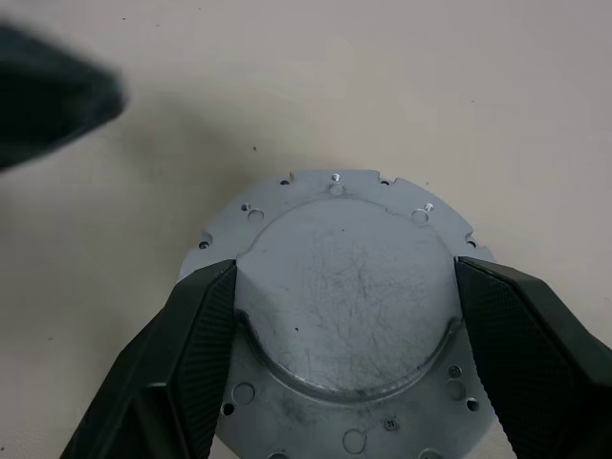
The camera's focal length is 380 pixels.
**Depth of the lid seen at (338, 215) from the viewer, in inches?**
Roughly 4.0 inches

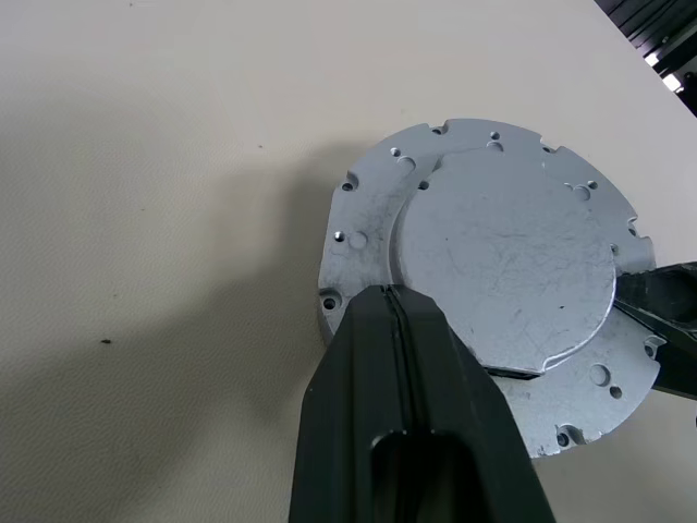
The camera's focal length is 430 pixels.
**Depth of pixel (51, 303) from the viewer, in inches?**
Roughly 3.9 inches

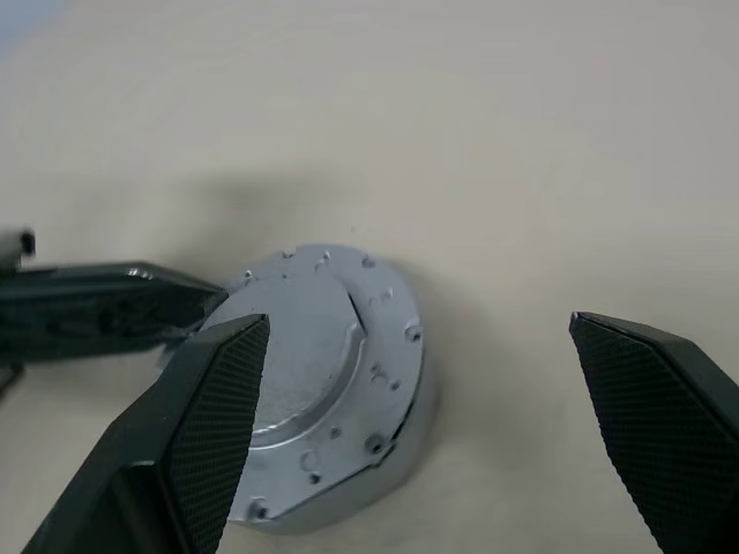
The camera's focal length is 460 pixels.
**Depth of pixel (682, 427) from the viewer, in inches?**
Roughly 2.6 inches

